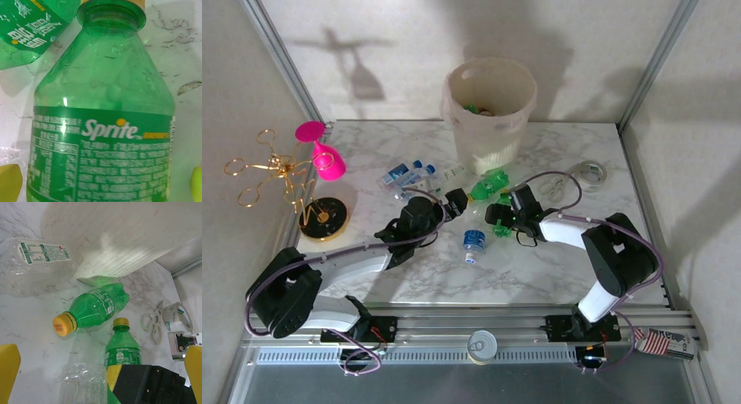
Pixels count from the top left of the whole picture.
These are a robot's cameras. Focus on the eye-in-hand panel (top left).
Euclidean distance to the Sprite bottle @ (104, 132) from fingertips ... 45 mm.
